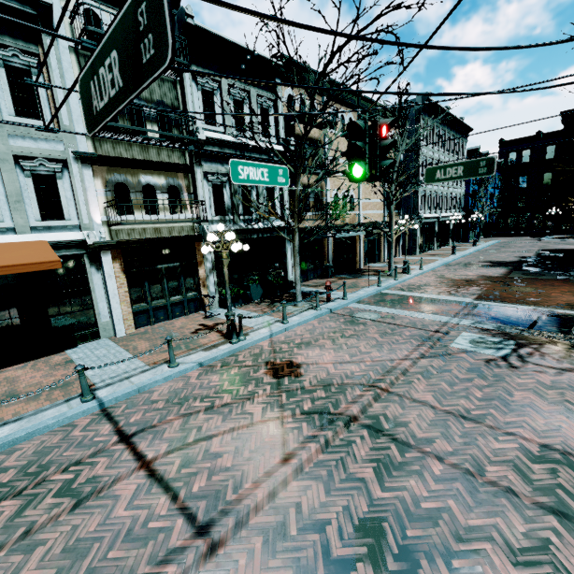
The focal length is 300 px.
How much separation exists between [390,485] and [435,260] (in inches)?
928

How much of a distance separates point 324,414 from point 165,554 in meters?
3.25

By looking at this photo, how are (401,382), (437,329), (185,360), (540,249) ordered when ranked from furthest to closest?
(540,249) → (437,329) → (185,360) → (401,382)

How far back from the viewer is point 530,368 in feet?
23.0

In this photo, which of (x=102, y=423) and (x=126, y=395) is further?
(x=126, y=395)

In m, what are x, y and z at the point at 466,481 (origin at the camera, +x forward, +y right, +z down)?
(4.13, 2.50, 2.72)

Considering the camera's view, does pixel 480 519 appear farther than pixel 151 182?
No

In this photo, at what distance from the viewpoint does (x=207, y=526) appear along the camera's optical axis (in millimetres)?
3741

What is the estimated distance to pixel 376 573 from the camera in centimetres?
312

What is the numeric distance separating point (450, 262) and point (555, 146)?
41.2 m

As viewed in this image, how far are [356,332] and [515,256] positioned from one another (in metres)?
22.3

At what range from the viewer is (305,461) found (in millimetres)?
4682

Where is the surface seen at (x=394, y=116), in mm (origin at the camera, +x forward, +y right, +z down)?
(16575, 5895, -9379)

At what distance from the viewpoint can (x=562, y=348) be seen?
793cm

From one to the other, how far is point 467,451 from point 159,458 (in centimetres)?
499

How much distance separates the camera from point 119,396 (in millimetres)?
6742

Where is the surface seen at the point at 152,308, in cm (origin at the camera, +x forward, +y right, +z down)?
(1189, -533, 88)

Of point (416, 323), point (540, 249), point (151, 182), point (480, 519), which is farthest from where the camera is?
point (540, 249)

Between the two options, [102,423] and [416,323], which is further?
[416,323]

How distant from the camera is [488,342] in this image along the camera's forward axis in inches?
336

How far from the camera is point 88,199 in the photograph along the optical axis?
10022 mm

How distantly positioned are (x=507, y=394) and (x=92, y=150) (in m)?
13.6

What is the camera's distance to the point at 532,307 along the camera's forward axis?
11436mm
